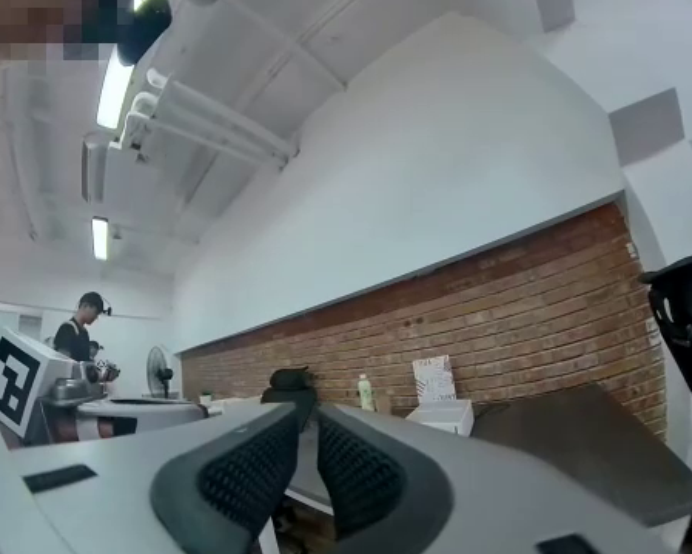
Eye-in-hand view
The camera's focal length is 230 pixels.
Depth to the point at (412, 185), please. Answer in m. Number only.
1.2

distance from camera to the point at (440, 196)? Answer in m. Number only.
1.1

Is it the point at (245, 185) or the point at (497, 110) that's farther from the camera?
point at (245, 185)

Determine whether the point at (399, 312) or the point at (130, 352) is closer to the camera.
point at (399, 312)

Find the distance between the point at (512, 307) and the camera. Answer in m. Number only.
1.0

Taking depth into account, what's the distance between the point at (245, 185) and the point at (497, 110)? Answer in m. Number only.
2.5

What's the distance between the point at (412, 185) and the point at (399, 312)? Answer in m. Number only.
0.7

